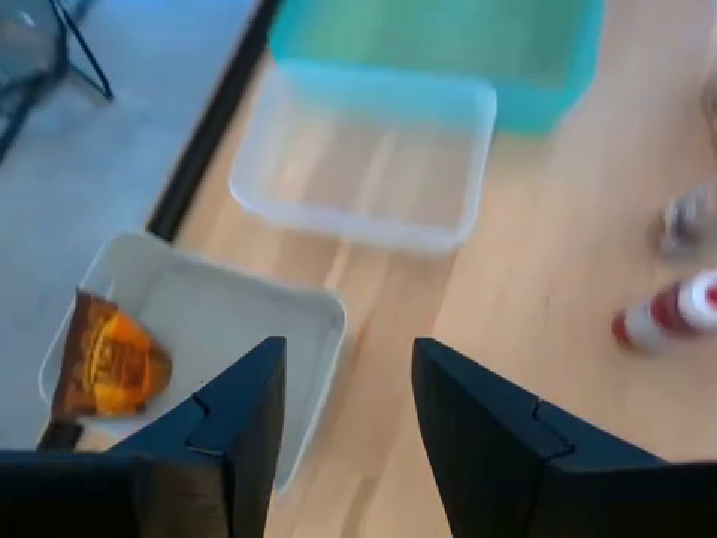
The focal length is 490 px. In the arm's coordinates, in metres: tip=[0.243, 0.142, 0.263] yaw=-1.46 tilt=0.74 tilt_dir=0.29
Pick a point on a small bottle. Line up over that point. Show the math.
Small bottle: pixel (698, 307)
Going straight down, the gripper lands at: (379, 432)
Offset right in the image ≈ 0.180 m
Offset up in the image ≈ 0.057 m
Image right, in the arm's axes = (cos(yaw), sin(yaw)) = (cos(-1.46), sin(-1.46)) = (0.111, -0.994)
Image up, in the arm's axes = (-sin(yaw), cos(yaw)) = (0.994, 0.111)
Move = offset right * image right + offset up * image up = 0.180 * (0.111, -0.994) + 0.057 * (0.994, 0.111) = (0.077, -0.173) m
Target = tip + move = (0.243, 0.142) + (0.077, -0.173) = (0.320, -0.031) m
Distance to move = sqrt(0.077^2 + (-0.173)^2) = 0.189 m
Already lined up (within 0.02 m)? 0.189 >= 0.02, so no
